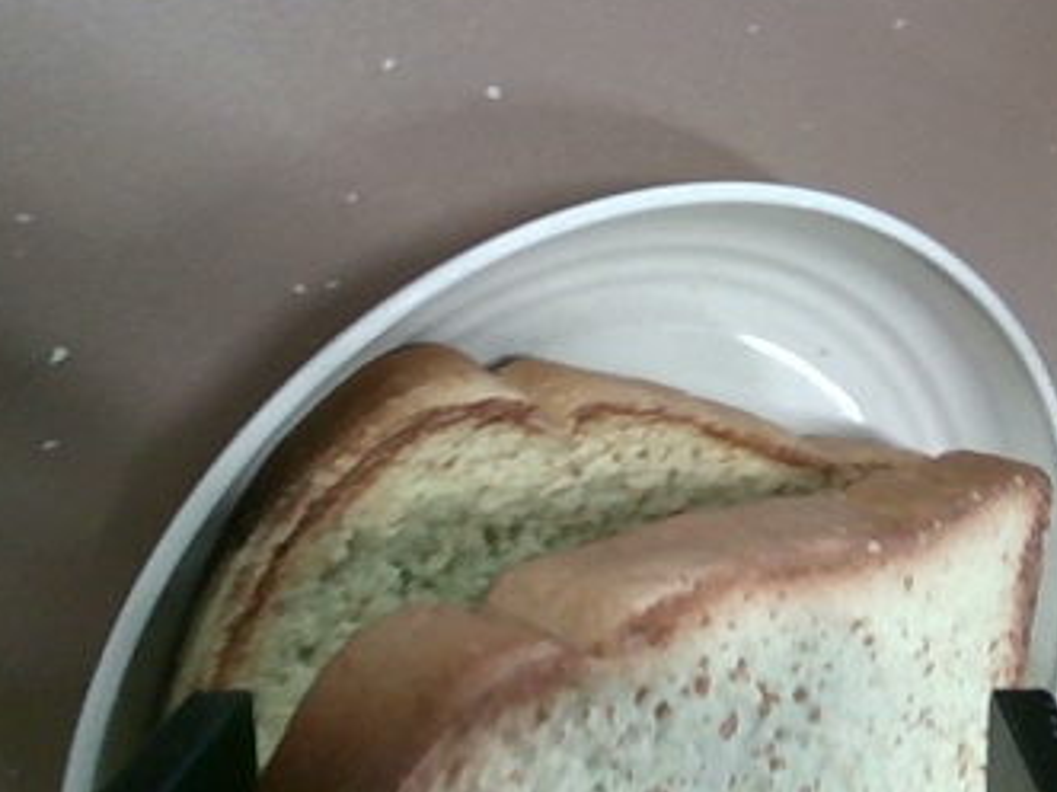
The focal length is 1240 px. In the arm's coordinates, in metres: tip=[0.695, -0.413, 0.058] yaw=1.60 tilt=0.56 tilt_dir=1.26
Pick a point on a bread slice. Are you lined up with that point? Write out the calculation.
Bread slice: at (448, 471)
Where the gripper would land: (626, 715)
Error right in the picture ≈ -0.008 m
Error up in the picture ≈ 0.021 m
Picture right, in the arm's axes = (cos(yaw), sin(yaw)) = (cos(1.60), sin(1.60)) = (-0.029, 1.000)
Picture up, in the arm's axes = (-sin(yaw), cos(yaw)) = (-1.000, -0.029)
Move = error right × picture right + error up × picture up = -0.008 × (-0.029, 1.000) + 0.021 × (-1.000, -0.029) = (-0.021, -0.009) m
Target = tip + move = (0.695, -0.413) + (-0.021, -0.009) = (0.674, -0.422) m
Distance to move = √((-0.021)² + (-0.009)²) = 0.023 m
Lined up (within 0.02 m)? 0.023 ≥ 0.02, so no
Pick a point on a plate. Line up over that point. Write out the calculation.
Plate: at (796, 304)
Where the gripper would land: (626, 715)
Error right in the picture ≈ 0.067 m
Error up in the picture ≈ 0.030 m
Picture right, in the arm's axes = (cos(yaw), sin(yaw)) = (cos(1.60), sin(1.60)) = (-0.029, 1.000)
Picture up, in the arm's axes = (-sin(yaw), cos(yaw)) = (-1.000, -0.029)
Move = error right × picture right + error up × picture up = 0.067 × (-0.029, 1.000) + 0.030 × (-1.000, -0.029) = (-0.032, 0.066) m
Target = tip + move = (0.695, -0.413) + (-0.032, 0.066) = (0.663, -0.347) m
Distance to move = √((-0.032)² + 0.066²) = 0.073 m
Lined up before the move (within 0.02 m)? 0.073 ≥ 0.02, so no
